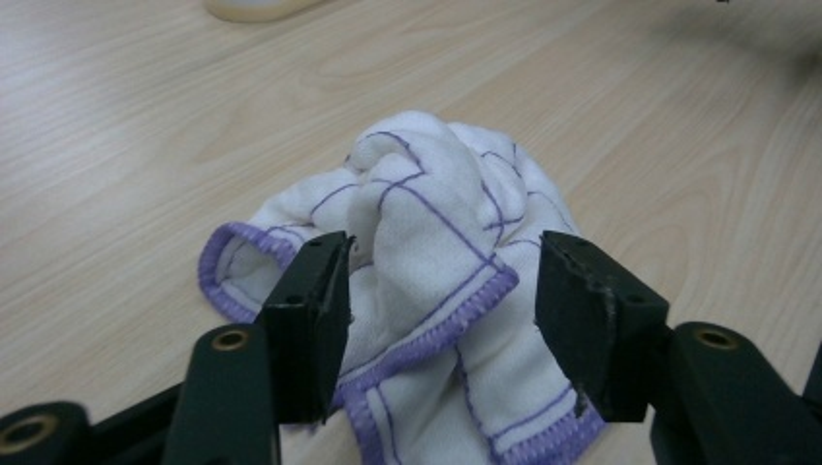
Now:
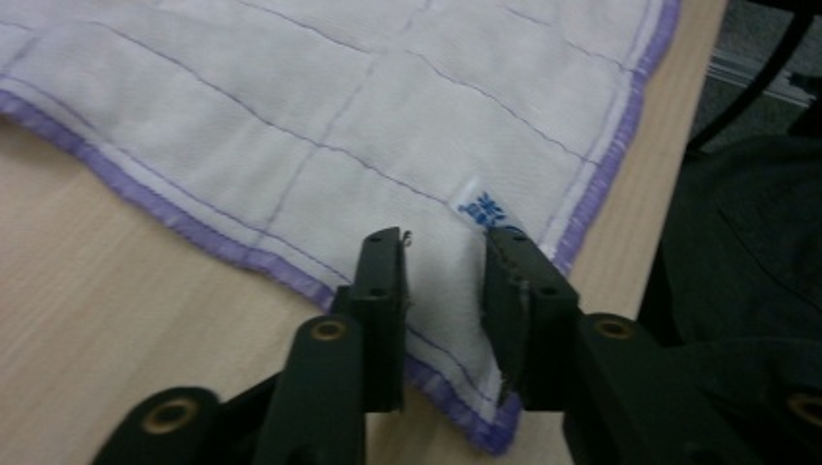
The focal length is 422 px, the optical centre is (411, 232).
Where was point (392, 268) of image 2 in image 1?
on the gripper
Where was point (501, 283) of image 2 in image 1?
on the gripper
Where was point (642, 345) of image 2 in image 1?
on the gripper
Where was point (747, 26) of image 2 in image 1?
out of view
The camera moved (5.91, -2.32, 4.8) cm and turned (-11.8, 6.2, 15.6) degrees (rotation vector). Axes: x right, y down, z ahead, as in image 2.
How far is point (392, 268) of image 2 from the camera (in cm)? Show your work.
Match in image 1: it moves with the camera, so can't triangulate
Depth by eye ≈ 8.0 cm
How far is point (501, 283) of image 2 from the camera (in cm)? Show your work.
Match in image 1: it moves with the camera, so can't triangulate
Depth by eye ≈ 8.5 cm
